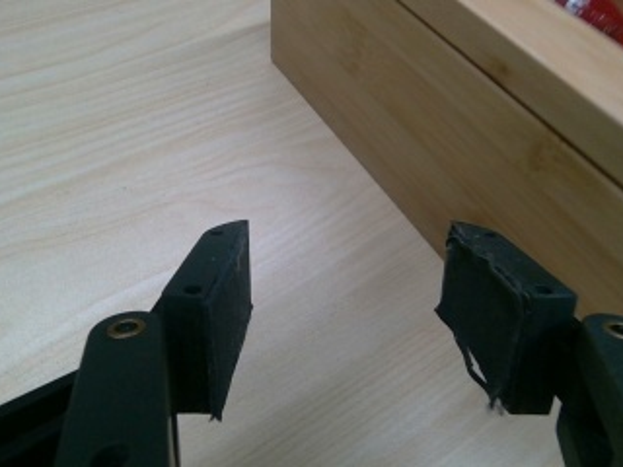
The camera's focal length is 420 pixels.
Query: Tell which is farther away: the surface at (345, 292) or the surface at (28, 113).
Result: the surface at (28, 113)
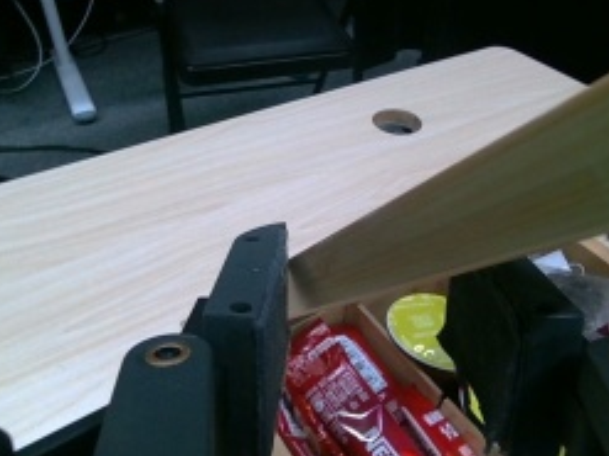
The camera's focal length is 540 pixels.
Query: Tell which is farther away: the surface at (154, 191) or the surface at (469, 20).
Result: the surface at (469, 20)
